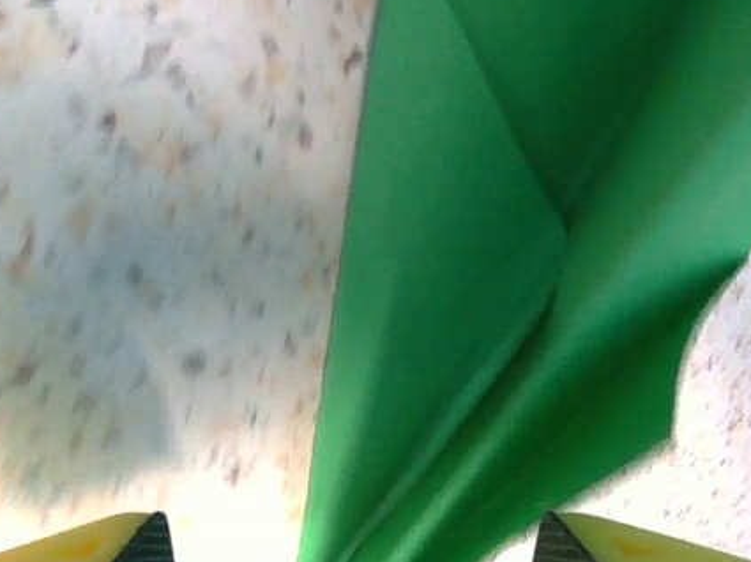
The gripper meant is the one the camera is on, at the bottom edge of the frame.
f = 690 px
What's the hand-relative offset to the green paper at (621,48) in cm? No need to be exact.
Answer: 4 cm right / 6 cm up / 5 cm forward
